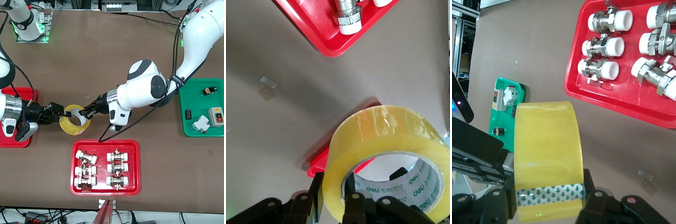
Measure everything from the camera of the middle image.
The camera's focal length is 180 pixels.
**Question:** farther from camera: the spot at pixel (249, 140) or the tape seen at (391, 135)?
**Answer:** the spot at pixel (249, 140)

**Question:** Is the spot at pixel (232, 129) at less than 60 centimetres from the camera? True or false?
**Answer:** true

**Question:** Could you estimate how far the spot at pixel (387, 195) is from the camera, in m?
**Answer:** 0.176 metres

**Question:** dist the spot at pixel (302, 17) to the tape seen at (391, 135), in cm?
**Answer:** 26.1 centimetres

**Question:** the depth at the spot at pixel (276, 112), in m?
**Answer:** 0.416 metres

